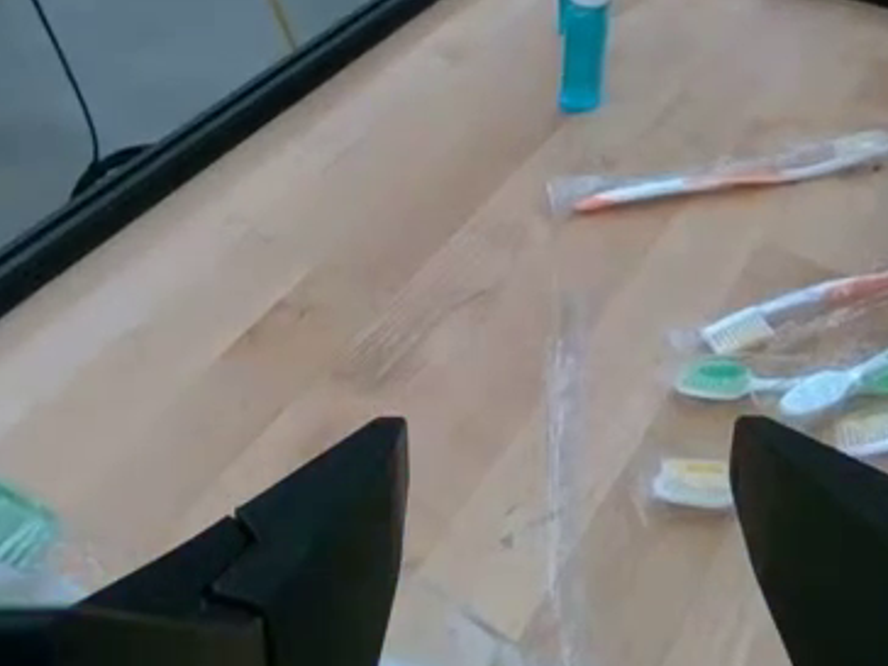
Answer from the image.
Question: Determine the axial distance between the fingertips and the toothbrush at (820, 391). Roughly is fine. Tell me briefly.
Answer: Close to 9 inches.

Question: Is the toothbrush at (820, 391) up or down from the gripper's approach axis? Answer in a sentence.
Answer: Move down.

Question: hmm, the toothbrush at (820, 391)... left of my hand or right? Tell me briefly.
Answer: Going by the photo, right.

